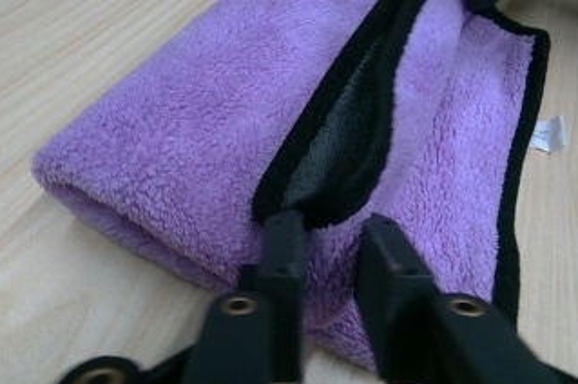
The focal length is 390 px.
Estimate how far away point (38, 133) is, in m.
0.151
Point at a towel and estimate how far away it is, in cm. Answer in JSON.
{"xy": [337, 109], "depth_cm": 12.6}
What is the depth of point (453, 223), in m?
0.144
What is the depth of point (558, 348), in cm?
14.2
